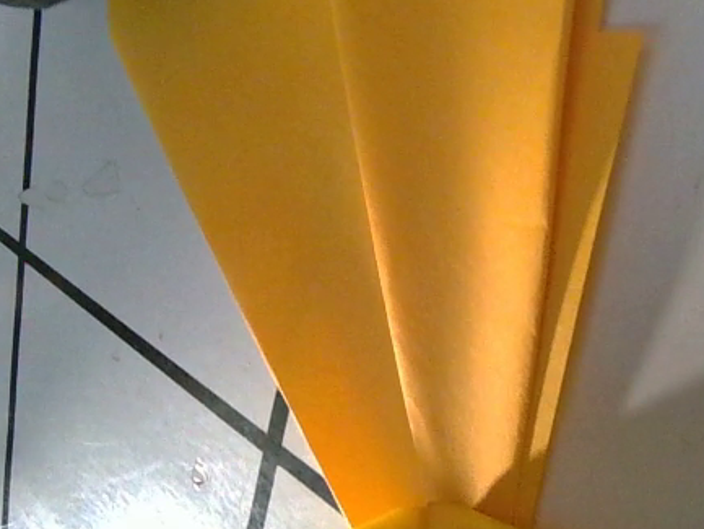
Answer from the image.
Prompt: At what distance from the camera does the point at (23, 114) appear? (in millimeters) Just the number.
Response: 168

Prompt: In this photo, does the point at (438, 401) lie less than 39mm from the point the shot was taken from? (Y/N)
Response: N

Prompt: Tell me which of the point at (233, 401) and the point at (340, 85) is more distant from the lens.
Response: point at (233, 401)

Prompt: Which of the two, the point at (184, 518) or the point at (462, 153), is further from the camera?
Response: point at (184, 518)

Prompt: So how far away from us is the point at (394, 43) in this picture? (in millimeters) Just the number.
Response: 89

